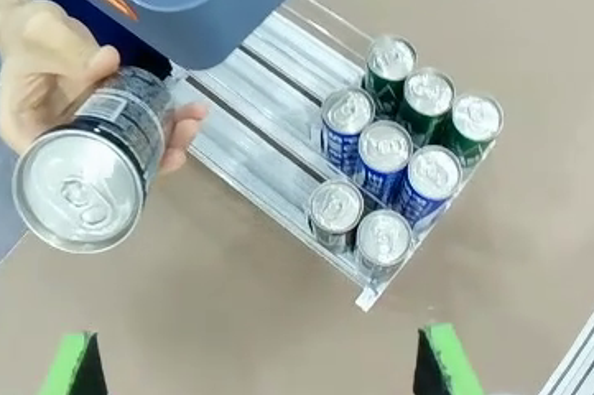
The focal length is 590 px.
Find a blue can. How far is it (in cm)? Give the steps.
Pixel: (384, 150)
Endpoints: (361, 162), (406, 164)
Size in pixels = √((406 − 361)² + (164 − 162)²) = 45 px
Actual size ≈ 4.2 cm
Depth = focal length × actual size ÷ size in pixels = 590 × 4.2 ÷ 45 = 55.1 cm
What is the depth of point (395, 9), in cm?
76.4
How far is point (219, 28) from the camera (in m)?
0.43
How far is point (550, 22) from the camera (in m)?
0.73
